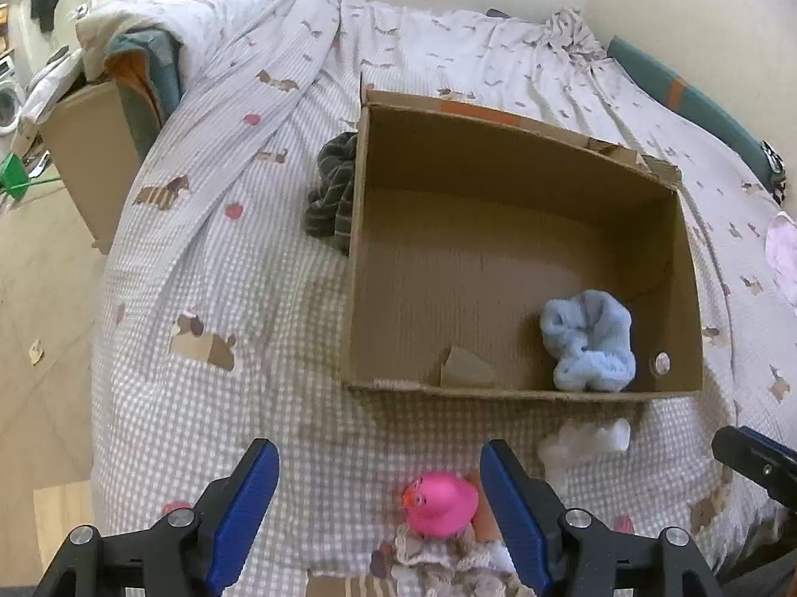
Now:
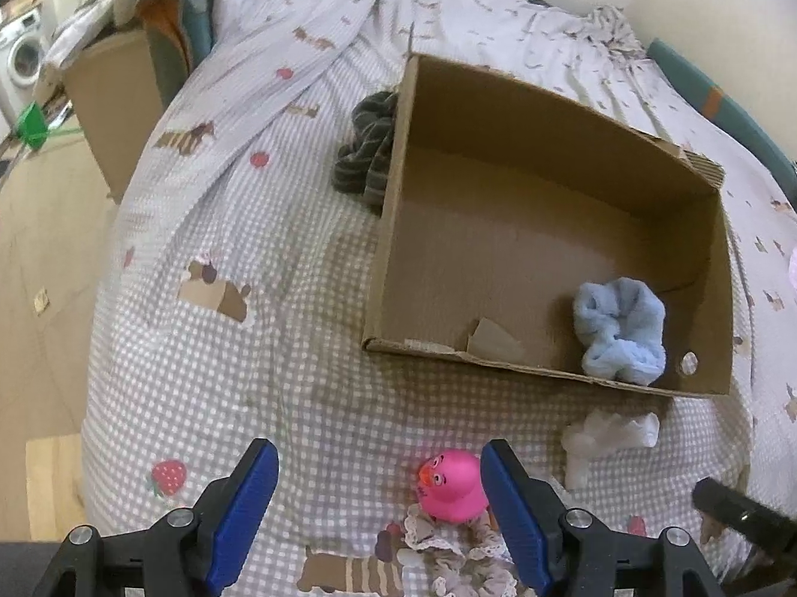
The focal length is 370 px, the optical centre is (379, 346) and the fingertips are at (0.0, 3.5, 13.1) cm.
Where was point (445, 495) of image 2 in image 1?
[427, 514]
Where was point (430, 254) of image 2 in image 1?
[399, 291]
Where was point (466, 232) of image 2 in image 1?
[432, 266]
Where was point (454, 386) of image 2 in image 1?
[430, 413]
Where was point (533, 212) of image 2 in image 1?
[496, 238]
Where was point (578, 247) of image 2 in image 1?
[543, 265]
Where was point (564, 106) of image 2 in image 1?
[515, 134]
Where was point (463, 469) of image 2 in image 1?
[442, 489]
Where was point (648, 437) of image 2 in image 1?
[619, 443]
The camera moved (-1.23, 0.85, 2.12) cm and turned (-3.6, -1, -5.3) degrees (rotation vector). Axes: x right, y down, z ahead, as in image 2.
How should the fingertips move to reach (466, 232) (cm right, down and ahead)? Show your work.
Same point in image 1: (432, 266)
Lens distortion: too large to triangulate
Depth ≈ 27.9 cm
Right of the camera ≈ 7.0 cm
Down from the camera ≈ -9.0 cm
Offset = (right, down, depth) − fingertips = (7.0, -9.0, 27.9) − (0.0, 3.5, 13.1) = (7.0, -12.5, 14.8) cm
Would closing now pinch that exact spot? no
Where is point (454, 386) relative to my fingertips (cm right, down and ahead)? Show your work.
Same point in image 1: (430, 413)
Lens distortion: small
With the camera's turn undone = (430, 413) rotated by (3.6, 1, 5.3) degrees = (431, 394)
Shift in x = 431 − 454 = -23 px
Pixels from centre = 431 − 379 = 52 px
Depth = (focal length × move right − pixels from centre × move ahead) / shift = (370 × (-1.23) − 52 × 2.12) / (-23) = (-455.1 − 110.24) / (-23) = -565.34 / (-23) = 24.6 cm
Right of the camera = (x − centre x) × depth / focal length = (454 − 379) × 24.6 / 370 = 5.0 cm
Down from the camera = (y − centre y) × depth / focal length = (386 − 346) × 24.6 / 370 = 2.7 cm
Offset = (right, down, depth) − fingertips = (5.0, 2.7, 24.6) − (0.0, 3.5, 13.1) = (5.0, -0.8, 11.5) cm
Would closing now pinch that exact spot? no
